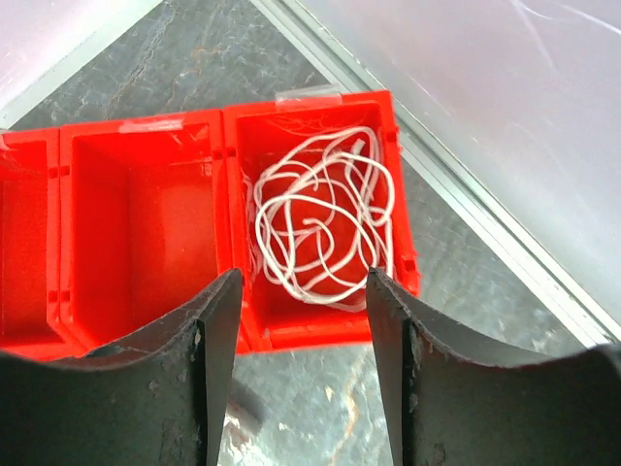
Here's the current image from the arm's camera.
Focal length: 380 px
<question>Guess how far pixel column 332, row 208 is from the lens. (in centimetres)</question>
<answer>31.5 centimetres.</answer>
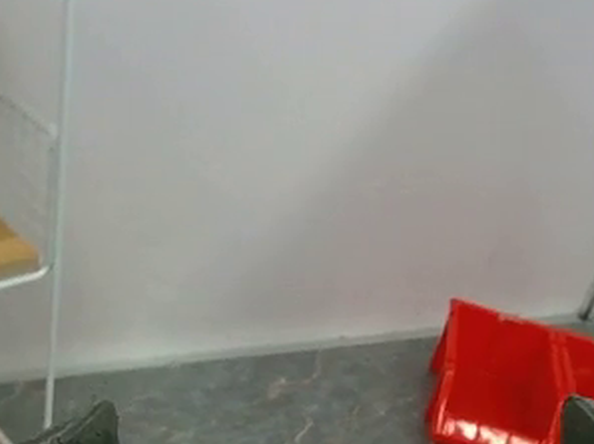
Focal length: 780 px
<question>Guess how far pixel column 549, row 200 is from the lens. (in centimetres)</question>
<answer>93.7 centimetres.</answer>
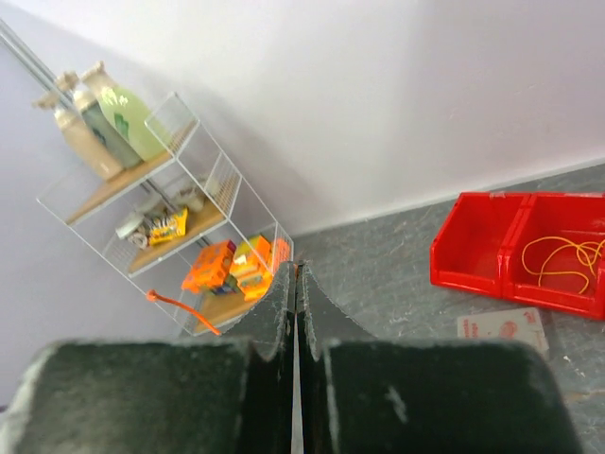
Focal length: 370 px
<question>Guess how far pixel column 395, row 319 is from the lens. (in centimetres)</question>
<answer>66.1 centimetres.</answer>
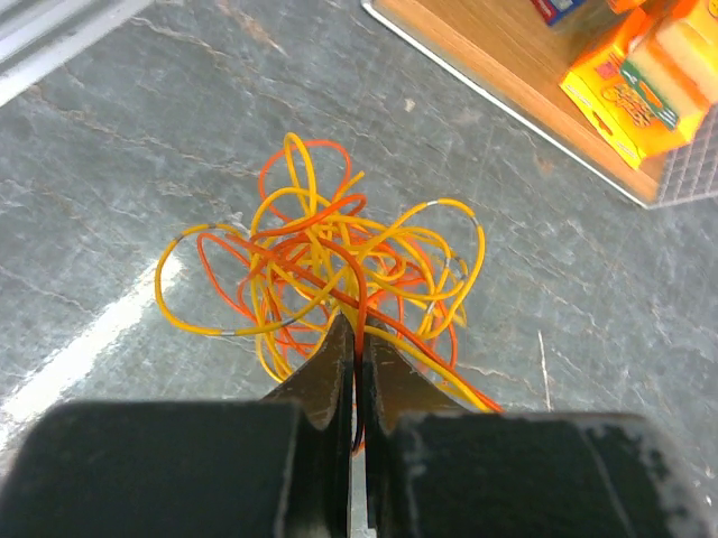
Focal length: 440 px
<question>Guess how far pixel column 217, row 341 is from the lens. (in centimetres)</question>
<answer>26.2 centimetres.</answer>
